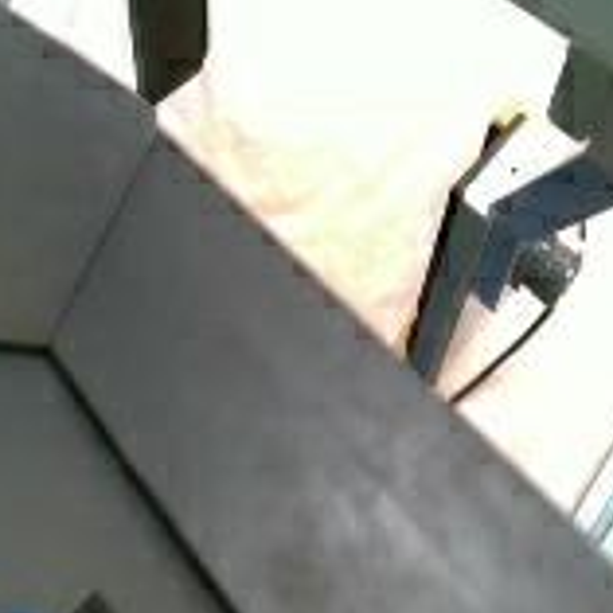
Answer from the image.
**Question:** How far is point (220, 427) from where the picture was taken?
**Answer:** 44.7 centimeters

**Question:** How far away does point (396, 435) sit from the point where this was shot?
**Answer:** 45.7 centimeters

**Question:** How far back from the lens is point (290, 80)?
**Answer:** 64.2 centimeters

